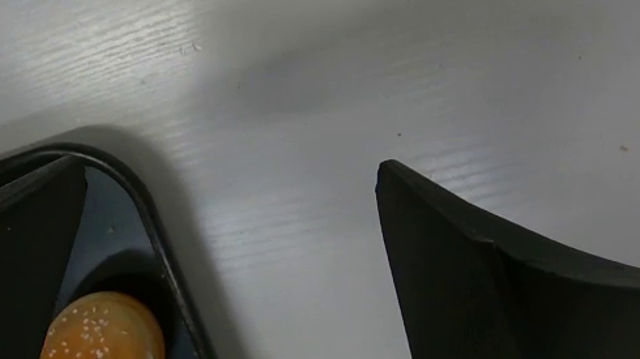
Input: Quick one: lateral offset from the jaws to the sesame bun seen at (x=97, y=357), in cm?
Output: Should be 5.5 cm to the left.
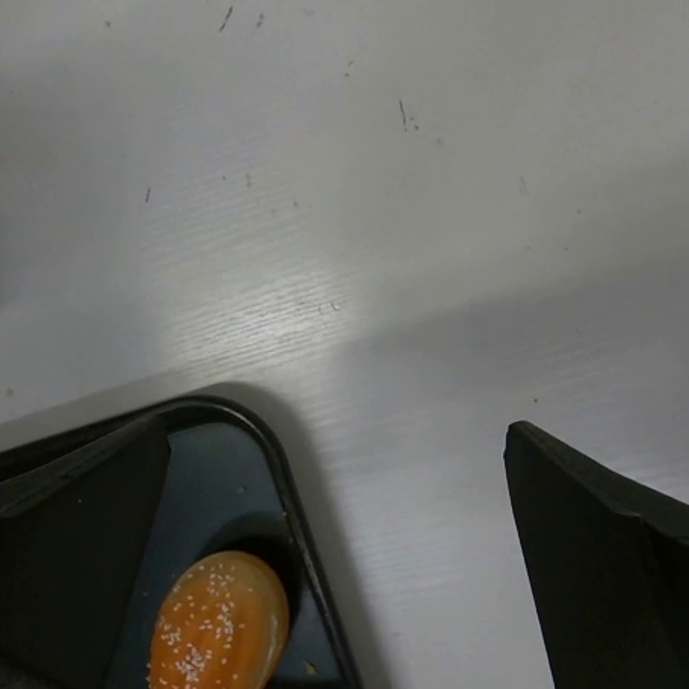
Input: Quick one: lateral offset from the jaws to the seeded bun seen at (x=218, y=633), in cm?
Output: Should be 4.9 cm to the left.
